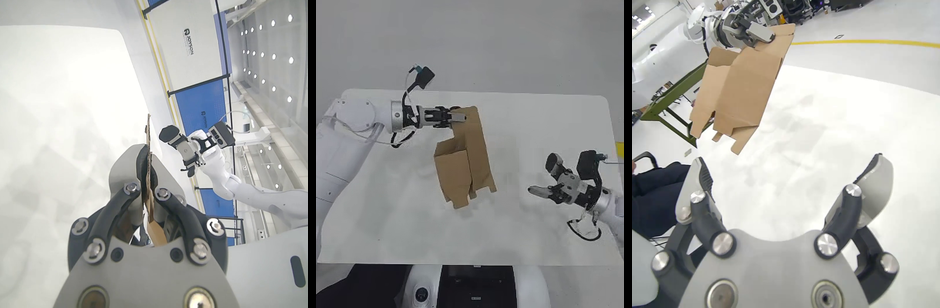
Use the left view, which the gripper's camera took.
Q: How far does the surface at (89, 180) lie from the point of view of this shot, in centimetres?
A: 33.0 cm
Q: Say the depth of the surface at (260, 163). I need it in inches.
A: 216.9 in
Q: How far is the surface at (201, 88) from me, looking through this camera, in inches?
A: 111.2 in
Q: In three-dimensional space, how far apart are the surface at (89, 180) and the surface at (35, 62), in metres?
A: 0.261 m
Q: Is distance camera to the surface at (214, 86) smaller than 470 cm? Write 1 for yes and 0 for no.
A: 1
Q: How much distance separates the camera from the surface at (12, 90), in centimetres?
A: 20.2 cm
